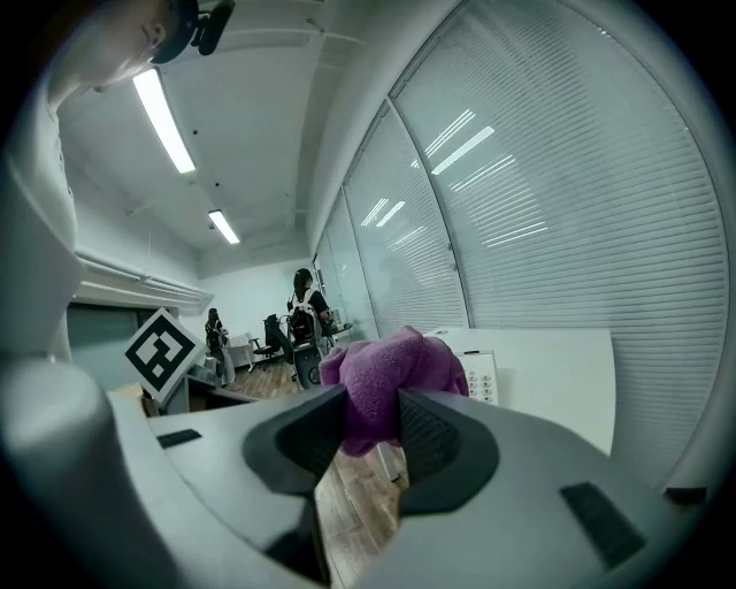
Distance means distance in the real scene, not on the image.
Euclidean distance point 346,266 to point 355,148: 134 centimetres
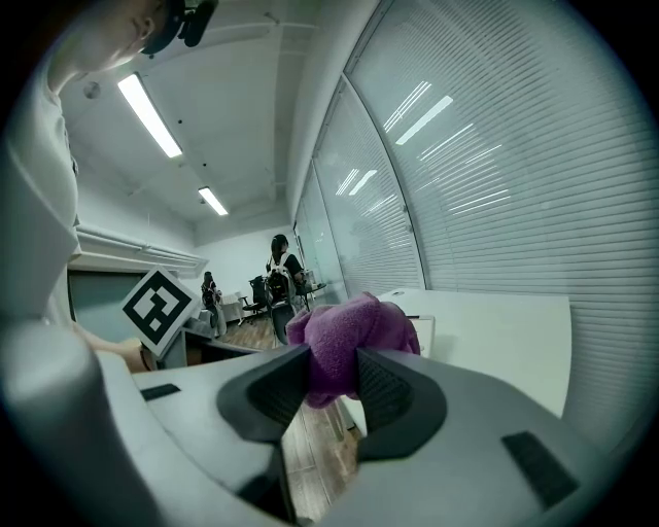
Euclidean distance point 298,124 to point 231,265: 386 centimetres
